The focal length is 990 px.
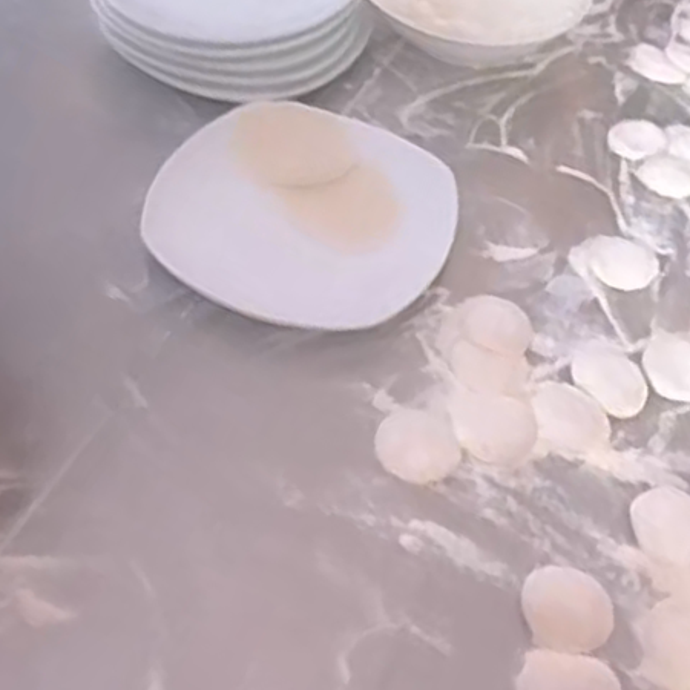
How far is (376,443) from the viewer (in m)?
0.520

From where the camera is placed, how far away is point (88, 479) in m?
0.498

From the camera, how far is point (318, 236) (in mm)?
603

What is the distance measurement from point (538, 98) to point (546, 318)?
0.211 metres

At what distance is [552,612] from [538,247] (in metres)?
0.238

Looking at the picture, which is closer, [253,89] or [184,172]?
[184,172]

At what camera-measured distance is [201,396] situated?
530mm

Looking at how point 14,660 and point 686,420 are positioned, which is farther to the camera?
point 686,420

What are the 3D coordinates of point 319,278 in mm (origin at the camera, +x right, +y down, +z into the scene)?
(-15, -40, 586)

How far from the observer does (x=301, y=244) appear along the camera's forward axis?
598mm

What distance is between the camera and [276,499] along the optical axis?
1.625 ft

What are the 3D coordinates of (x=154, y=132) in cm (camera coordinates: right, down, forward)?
(-12.9, -14.4, 66.0)

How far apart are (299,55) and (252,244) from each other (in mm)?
170

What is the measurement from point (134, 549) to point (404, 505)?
13.2cm

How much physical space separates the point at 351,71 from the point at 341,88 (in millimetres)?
19

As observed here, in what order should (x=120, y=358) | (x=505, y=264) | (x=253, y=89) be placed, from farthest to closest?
(x=253, y=89) → (x=505, y=264) → (x=120, y=358)

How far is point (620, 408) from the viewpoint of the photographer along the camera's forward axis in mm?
549

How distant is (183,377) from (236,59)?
25.7cm

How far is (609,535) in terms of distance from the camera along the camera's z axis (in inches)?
19.83

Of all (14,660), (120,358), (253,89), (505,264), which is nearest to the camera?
(14,660)

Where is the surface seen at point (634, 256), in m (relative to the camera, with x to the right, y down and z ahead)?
(0.180, -0.056, 0.621)

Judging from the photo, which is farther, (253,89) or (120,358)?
(253,89)

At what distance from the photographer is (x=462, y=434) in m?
0.527
